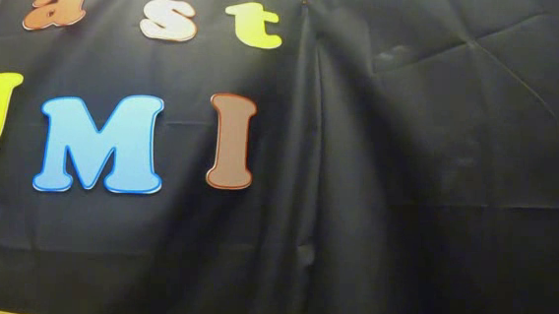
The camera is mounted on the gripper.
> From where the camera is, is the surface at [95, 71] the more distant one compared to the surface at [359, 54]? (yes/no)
No
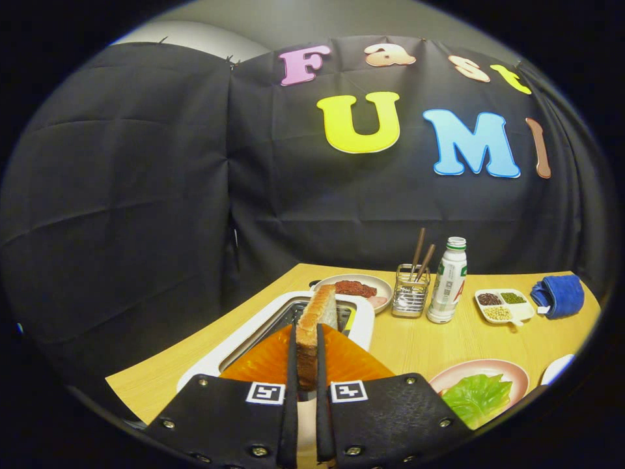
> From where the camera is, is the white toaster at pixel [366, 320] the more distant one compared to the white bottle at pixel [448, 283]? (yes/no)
No
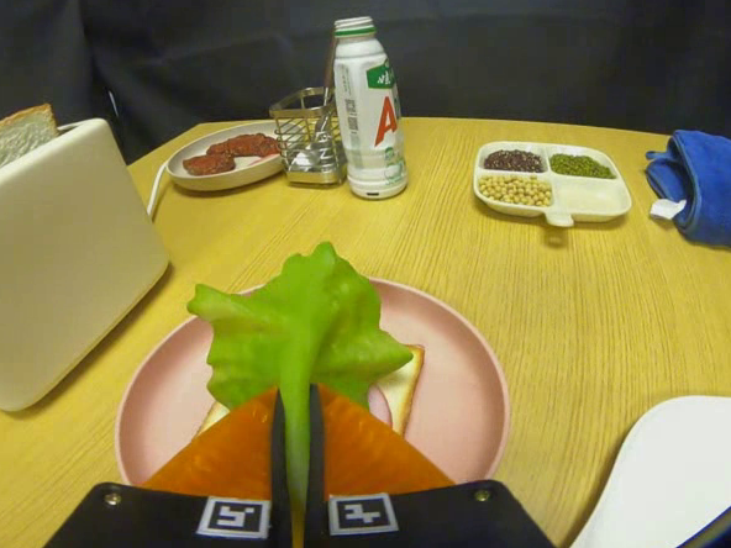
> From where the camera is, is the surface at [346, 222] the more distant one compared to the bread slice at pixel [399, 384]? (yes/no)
Yes
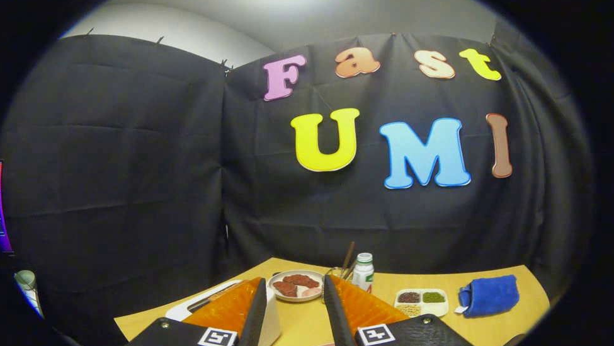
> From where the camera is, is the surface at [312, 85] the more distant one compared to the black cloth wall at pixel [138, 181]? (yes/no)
Yes
